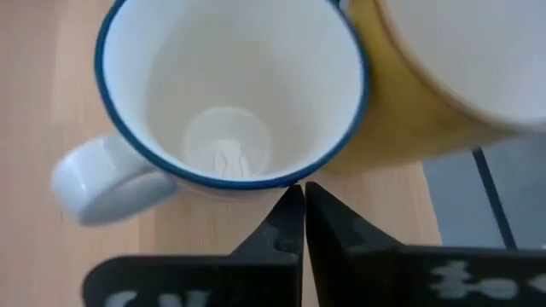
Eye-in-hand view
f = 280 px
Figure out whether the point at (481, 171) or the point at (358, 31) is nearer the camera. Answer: The point at (358, 31)
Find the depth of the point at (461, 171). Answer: Around 139.0 centimetres
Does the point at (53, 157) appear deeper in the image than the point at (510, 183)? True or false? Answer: False
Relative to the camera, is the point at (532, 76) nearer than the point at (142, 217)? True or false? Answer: True
